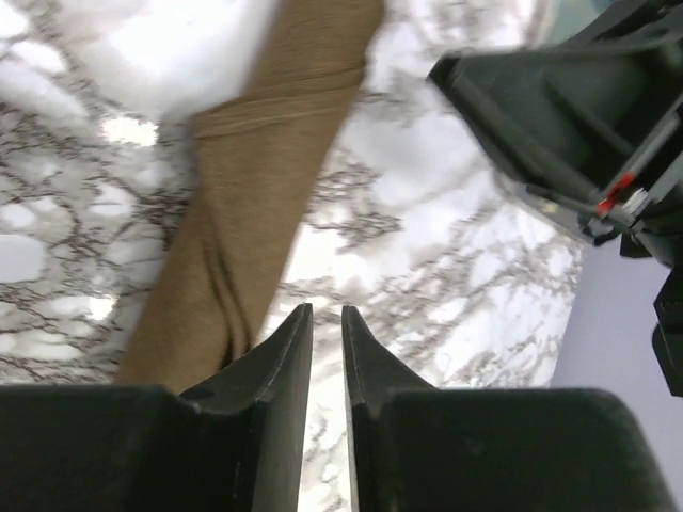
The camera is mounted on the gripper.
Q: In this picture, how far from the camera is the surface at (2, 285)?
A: About 17.1 cm.
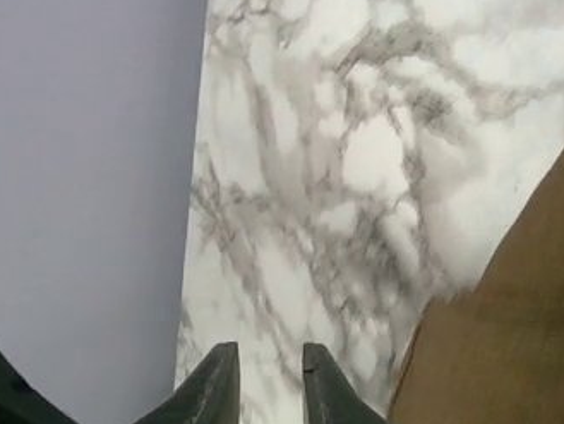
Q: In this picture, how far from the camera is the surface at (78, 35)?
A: About 54.6 cm.
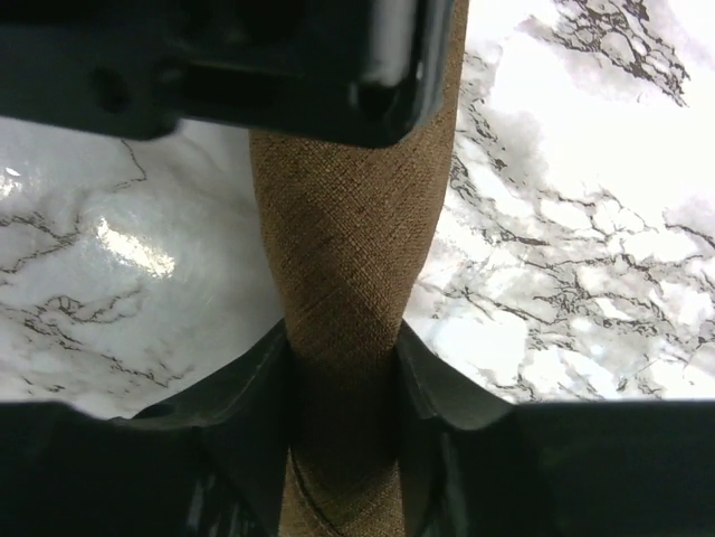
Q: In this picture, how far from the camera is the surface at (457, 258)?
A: About 16.1 cm.
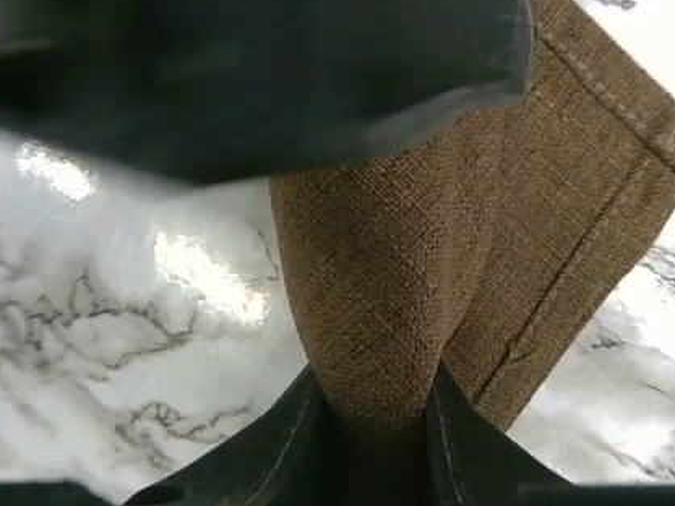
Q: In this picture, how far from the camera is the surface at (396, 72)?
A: About 6.7 cm.
